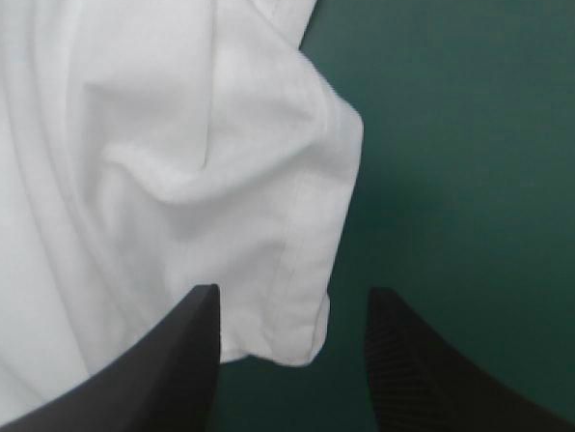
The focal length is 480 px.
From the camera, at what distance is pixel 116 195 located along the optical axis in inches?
7.60

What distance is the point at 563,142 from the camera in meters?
0.181

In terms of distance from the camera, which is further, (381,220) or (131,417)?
(381,220)

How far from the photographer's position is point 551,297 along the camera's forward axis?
0.632 ft

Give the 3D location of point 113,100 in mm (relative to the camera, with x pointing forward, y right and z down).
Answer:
(184, -67, -45)

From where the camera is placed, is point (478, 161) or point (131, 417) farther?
point (478, 161)

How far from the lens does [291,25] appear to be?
178 millimetres

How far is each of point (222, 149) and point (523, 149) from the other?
4.57 inches

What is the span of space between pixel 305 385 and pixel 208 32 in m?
0.151

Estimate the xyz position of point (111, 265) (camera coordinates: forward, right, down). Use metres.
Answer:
(0.195, -0.071, 0.020)

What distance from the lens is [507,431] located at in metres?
0.064

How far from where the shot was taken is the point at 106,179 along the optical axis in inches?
7.59

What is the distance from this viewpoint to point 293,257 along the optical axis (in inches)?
7.59

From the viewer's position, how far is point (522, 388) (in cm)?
20.1

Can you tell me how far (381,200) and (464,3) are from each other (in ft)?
0.260

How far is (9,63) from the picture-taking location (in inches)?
7.37

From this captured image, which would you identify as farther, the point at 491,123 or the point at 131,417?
the point at 491,123

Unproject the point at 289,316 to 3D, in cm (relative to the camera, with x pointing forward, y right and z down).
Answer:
(19.9, 0.1, 4.1)

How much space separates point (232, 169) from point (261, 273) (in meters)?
0.045

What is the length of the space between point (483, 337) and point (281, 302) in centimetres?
8.4

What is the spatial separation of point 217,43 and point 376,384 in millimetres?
133
